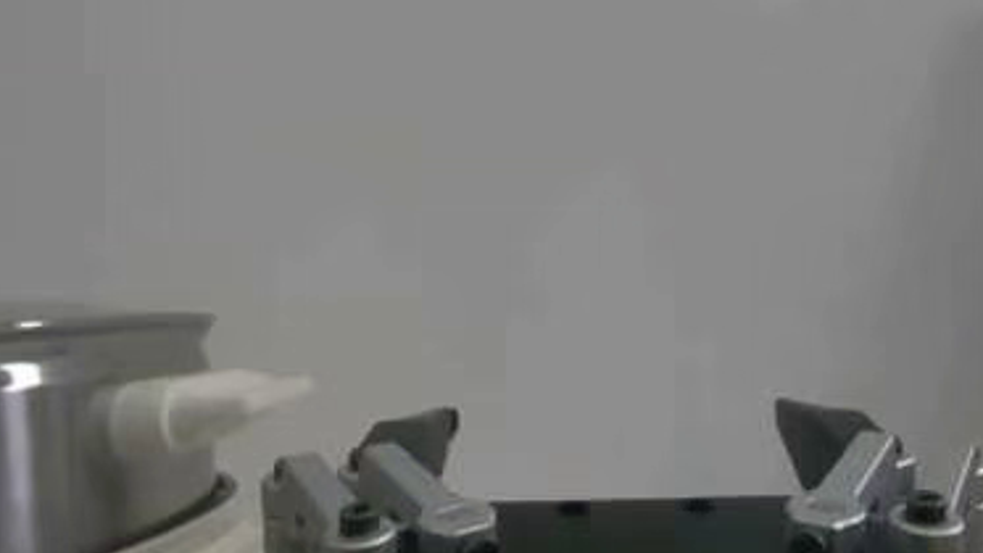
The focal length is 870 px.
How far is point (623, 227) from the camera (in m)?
0.660
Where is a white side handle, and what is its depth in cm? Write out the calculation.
Pixel: (177, 414)
Opposite edges: (205, 373), (215, 441)
Size in the image = sqrt((215 - 205)^2 + (441 - 373)^2) = 69 px
True size ≈ 2.3 cm
Depth = focal length * true size / size in the image = 870 * 2.3 / 69 = 29.0 cm
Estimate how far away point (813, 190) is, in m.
0.677
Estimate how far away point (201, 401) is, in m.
0.282
